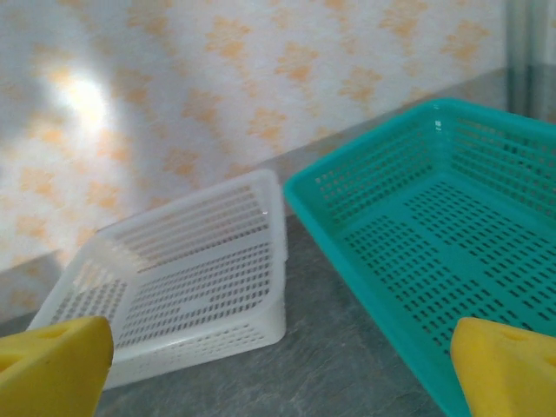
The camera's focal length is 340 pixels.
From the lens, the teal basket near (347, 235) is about 19 in away.
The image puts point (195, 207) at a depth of 21 in.
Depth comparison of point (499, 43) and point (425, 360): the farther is point (499, 43).
